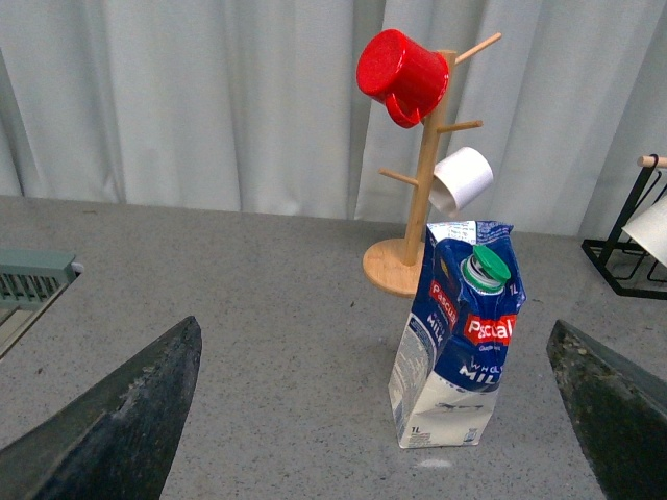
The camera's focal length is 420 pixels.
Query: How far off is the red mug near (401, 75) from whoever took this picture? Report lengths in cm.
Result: Its depth is about 39.2 centimeters.
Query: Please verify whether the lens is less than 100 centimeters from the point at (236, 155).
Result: Yes
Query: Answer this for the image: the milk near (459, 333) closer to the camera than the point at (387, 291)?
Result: Yes
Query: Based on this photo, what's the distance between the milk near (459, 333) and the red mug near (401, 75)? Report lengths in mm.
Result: Just about 250 millimeters.
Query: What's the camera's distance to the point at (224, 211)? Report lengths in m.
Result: The point at (224, 211) sits about 0.714 meters away.
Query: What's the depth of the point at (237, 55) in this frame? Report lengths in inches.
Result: Estimated at 23.6 inches.
